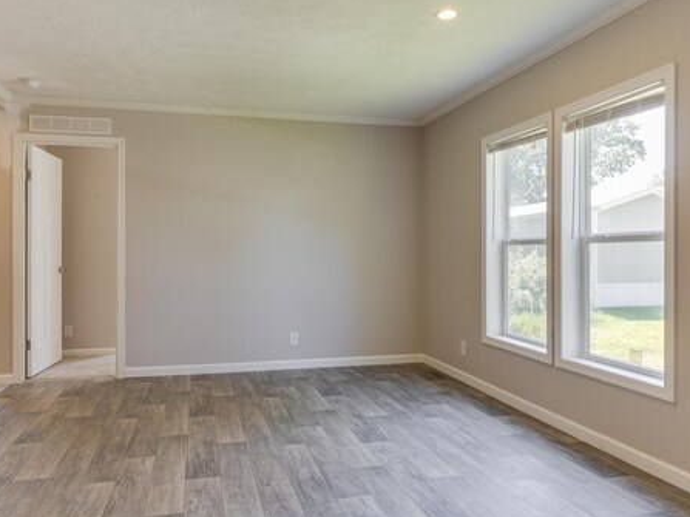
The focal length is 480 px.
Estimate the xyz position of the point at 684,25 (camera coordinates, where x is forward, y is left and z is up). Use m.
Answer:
(2.41, -1.62, 1.12)

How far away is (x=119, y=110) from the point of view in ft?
13.9

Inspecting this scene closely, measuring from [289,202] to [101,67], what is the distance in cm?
201

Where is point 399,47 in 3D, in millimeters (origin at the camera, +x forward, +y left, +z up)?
(3184, -348, 1397)

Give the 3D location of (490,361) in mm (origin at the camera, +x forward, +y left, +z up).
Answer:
(3985, -1152, -828)

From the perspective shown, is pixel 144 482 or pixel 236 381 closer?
pixel 144 482

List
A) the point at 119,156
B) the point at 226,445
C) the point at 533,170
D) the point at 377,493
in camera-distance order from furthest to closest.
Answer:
the point at 119,156 → the point at 533,170 → the point at 226,445 → the point at 377,493

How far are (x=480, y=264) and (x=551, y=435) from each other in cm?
145

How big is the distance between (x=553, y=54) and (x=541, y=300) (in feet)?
5.44

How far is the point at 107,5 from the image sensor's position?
2497 mm

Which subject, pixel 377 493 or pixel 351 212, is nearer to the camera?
pixel 377 493

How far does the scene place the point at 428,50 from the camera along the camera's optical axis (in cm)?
324

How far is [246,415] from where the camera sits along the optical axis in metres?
3.39

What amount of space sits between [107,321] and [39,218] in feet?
4.95

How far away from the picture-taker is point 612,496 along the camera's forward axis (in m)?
2.37

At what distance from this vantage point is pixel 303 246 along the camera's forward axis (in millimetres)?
4770

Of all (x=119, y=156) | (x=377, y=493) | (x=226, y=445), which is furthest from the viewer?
(x=119, y=156)

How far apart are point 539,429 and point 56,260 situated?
4.67 m

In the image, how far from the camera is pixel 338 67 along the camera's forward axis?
350 centimetres

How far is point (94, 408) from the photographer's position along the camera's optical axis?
11.5 ft

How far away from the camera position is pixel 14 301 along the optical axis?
4.03 metres

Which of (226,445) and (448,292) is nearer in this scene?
(226,445)

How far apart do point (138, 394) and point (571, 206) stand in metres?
3.51
